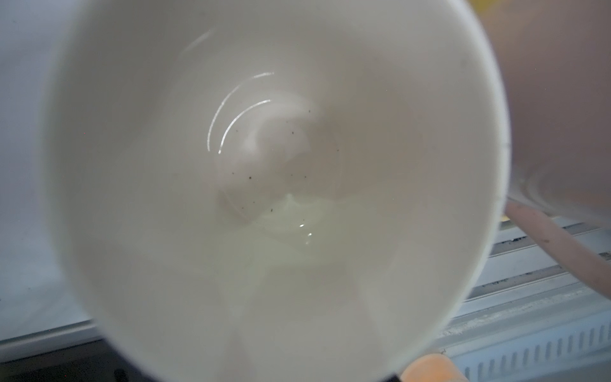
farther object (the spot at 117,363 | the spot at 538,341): the spot at 538,341
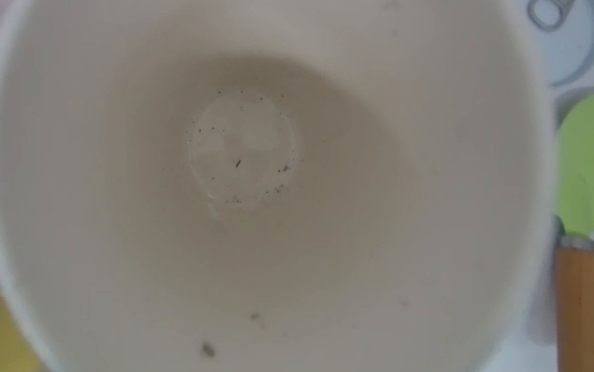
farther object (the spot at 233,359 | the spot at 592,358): the spot at 592,358
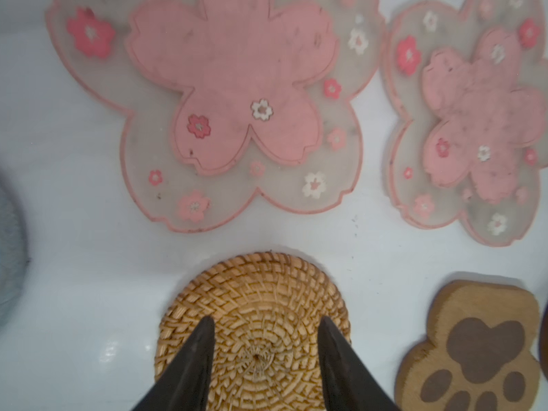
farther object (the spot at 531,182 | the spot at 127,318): the spot at 531,182
